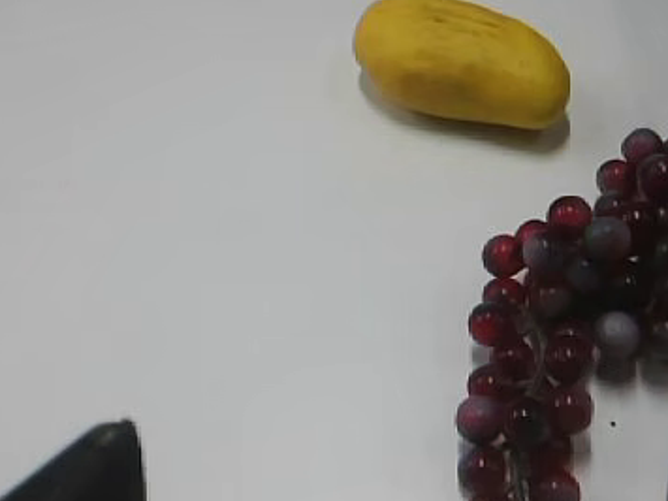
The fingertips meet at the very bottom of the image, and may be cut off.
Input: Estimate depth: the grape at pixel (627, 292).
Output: 37.7 cm.
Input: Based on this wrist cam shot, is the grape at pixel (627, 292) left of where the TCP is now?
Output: No.
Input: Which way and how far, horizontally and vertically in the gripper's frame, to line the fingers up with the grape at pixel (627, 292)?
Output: Right: 9.6 cm / down: 8.2 cm.
